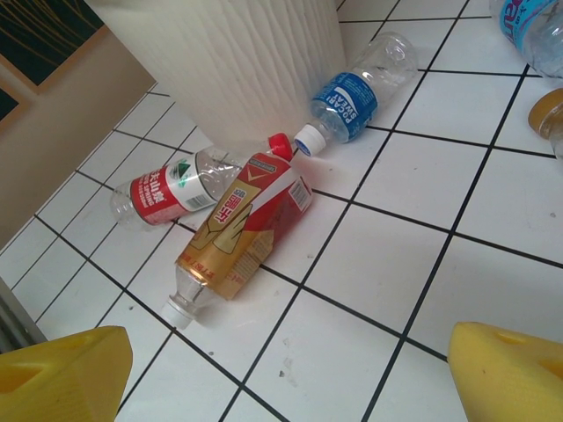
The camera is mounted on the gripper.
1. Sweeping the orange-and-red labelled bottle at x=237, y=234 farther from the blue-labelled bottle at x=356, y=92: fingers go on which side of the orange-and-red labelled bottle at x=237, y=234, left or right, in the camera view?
right
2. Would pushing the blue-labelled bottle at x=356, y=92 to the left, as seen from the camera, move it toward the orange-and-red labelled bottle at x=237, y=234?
yes
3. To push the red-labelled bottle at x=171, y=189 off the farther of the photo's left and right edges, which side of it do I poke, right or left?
left
